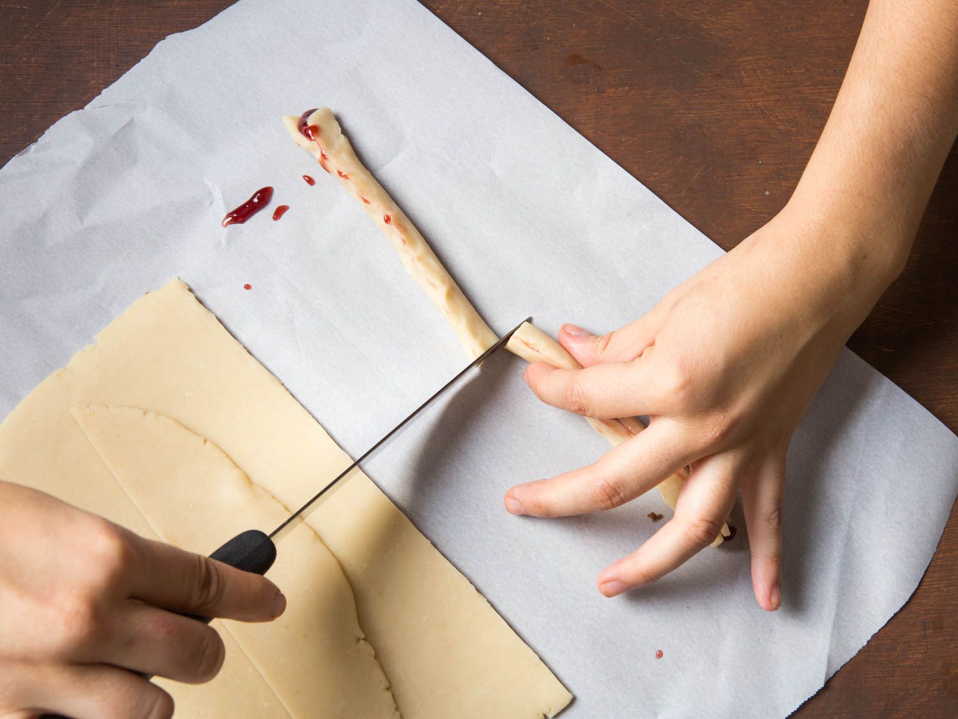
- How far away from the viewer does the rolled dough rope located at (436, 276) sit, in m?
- 0.494 m
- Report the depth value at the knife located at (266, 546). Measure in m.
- 0.387 m
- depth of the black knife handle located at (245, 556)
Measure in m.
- 0.382 m
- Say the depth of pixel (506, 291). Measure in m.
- 0.506 m
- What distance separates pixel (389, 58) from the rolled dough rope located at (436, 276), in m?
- 0.128 m
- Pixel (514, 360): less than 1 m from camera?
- yes
